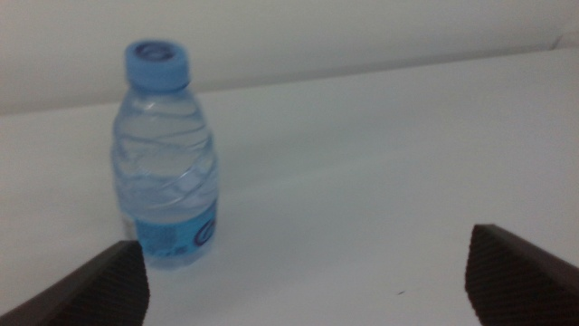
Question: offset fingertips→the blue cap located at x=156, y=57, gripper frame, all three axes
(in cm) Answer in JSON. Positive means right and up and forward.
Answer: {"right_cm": -7.1, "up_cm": 4.4, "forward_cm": 11.4}

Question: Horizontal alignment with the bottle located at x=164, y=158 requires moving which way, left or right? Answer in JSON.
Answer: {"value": "left"}

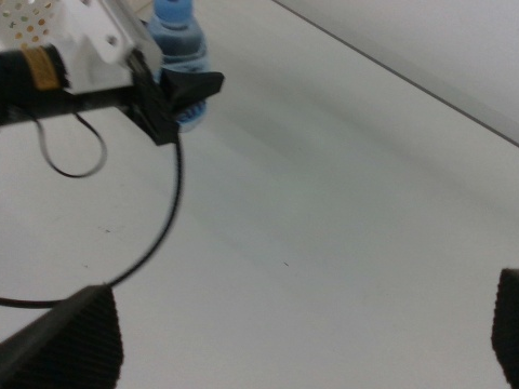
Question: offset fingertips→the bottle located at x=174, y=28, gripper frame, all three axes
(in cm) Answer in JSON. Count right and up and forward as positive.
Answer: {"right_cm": -10.1, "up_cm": 6.3, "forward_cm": 32.7}

